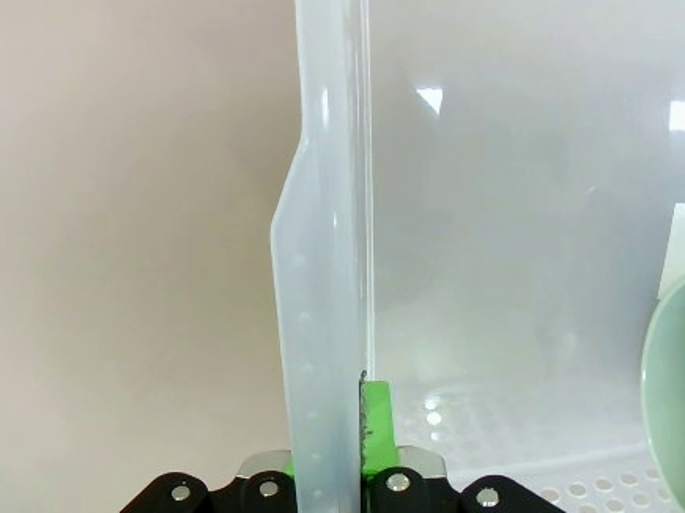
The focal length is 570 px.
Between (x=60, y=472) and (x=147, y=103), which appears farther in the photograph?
(x=60, y=472)

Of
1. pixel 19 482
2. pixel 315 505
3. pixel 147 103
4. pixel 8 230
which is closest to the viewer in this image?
pixel 315 505

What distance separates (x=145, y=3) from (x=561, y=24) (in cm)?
15.8

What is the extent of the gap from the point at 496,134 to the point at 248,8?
0.338ft

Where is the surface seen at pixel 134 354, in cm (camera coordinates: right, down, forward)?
(-10.6, 5.0, 27.6)

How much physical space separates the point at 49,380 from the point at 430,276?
22.9 cm

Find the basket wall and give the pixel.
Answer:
[320, 246]

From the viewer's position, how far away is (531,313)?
222 millimetres

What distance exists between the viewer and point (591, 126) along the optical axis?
0.615 ft

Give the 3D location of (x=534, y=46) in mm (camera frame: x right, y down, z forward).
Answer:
(66, -72, 179)

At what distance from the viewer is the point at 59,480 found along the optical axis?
0.336 meters

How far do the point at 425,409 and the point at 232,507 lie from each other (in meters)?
0.156

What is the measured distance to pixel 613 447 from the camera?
0.803ft

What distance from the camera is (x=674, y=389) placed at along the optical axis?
0.211 m

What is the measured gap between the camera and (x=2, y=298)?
0.922ft

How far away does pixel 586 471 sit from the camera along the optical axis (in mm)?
240

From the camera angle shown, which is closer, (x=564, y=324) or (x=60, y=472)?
(x=564, y=324)

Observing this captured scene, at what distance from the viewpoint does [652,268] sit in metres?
0.208
